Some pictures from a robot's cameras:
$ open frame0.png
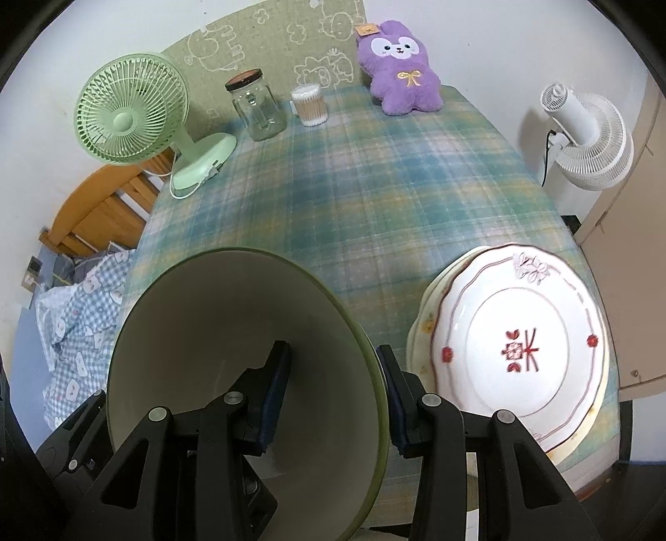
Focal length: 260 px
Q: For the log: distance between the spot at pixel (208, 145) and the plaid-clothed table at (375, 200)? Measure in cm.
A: 40.4
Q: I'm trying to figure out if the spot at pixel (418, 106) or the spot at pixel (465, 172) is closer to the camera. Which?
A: spot at pixel (465, 172)
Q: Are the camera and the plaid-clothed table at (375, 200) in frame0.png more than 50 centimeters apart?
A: No.
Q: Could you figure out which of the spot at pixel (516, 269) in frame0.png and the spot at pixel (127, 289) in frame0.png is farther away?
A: spot at pixel (127, 289) in frame0.png
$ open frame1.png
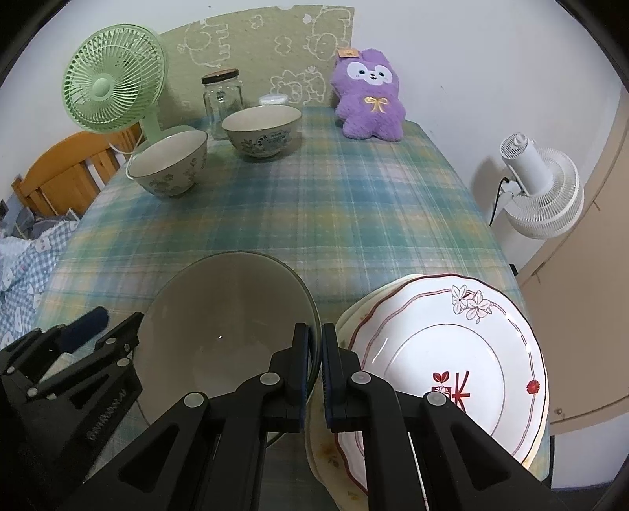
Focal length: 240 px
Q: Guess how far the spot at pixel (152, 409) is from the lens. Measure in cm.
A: 10.2
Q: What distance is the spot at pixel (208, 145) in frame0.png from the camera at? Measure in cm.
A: 44.9
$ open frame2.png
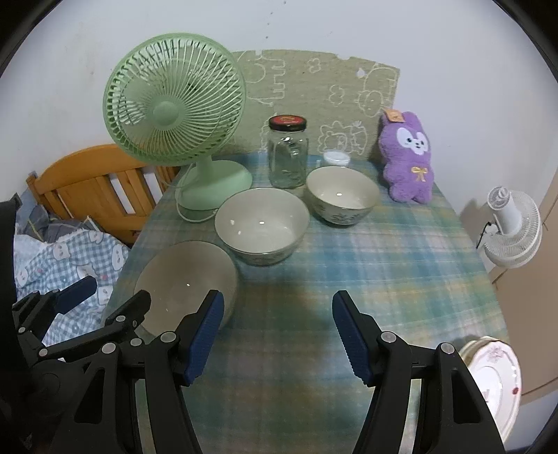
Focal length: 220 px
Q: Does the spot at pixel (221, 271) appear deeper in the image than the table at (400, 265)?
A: No.
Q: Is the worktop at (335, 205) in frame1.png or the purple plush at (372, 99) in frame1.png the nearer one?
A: worktop
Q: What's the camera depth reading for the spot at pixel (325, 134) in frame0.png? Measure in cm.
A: 39.0
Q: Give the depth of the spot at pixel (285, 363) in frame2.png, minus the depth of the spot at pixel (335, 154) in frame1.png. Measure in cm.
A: -14.0
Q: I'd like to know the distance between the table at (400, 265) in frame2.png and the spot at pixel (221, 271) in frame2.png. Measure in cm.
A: 26.8
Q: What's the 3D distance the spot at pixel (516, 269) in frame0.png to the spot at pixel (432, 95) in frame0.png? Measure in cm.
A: 36.1
